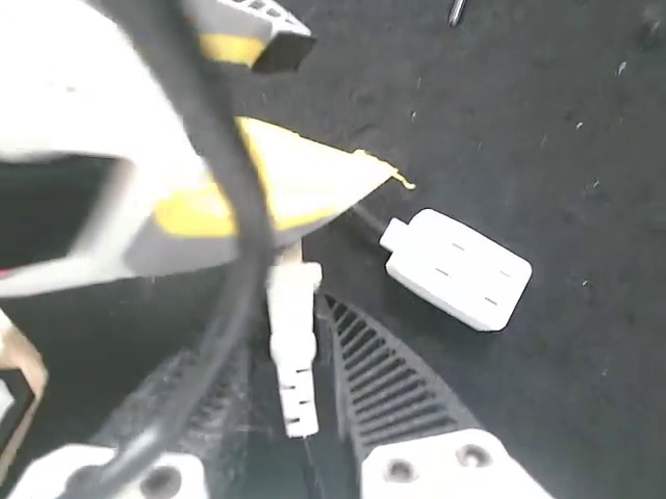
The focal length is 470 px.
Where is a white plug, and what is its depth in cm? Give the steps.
Location: (295, 348)
Endpoints: (270, 339), (315, 340)
Apparent size = sqrt((315 - 270)^2 + (340 - 339)^2) = 45 px
True size ≈ 1.2 cm
Distance from the camera = focal length * true size / apparent size = 470 * 1.2 / 45 = 12.5 cm
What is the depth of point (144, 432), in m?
0.077
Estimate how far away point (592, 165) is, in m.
0.213
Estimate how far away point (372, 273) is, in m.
0.199
